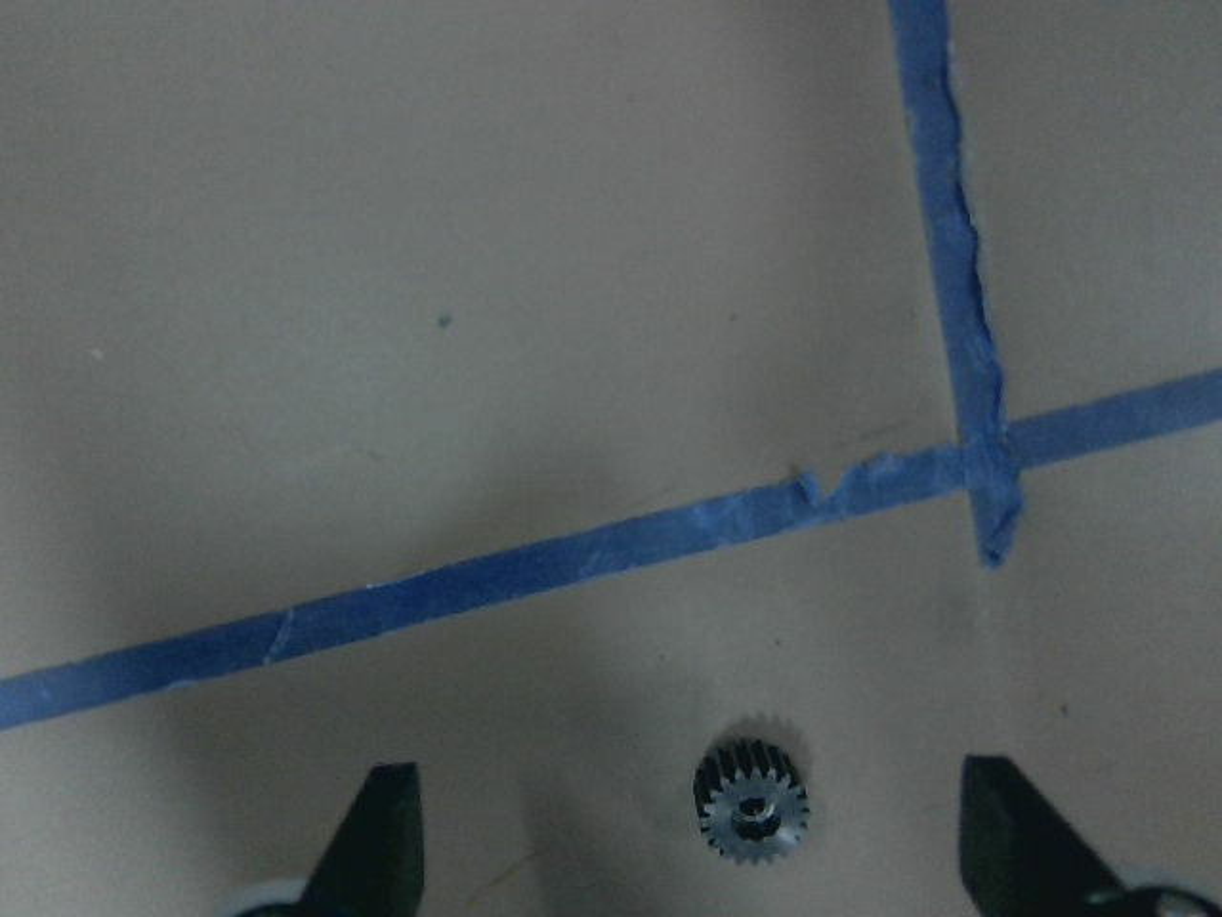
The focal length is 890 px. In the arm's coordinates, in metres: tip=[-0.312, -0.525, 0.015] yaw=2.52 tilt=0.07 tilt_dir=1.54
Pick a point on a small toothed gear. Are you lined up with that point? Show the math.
Small toothed gear: at (753, 810)
Going straight down, the gripper lands at: (674, 730)
Gap right in the picture ≈ 0.015 m
Gap up in the picture ≈ -0.015 m
Picture right, in the arm's axes = (cos(yaw), sin(yaw)) = (cos(2.52), sin(2.52)) = (-0.813, 0.582)
Picture up, in the arm's axes = (-sin(yaw), cos(yaw)) = (-0.582, -0.813)
Move = gap right × picture right + gap up × picture up = 0.015 × (-0.813, 0.582) + (-0.015) × (-0.582, -0.813) = (-0.003, 0.021) m
Target = tip + move = (-0.312, -0.525) + (-0.003, 0.021) = (-0.315, -0.504) m
Length of the move = √((-0.003)² + 0.021²) = 0.021 m
Lined up (within 0.02 m)? 0.021 ≥ 0.02, so no
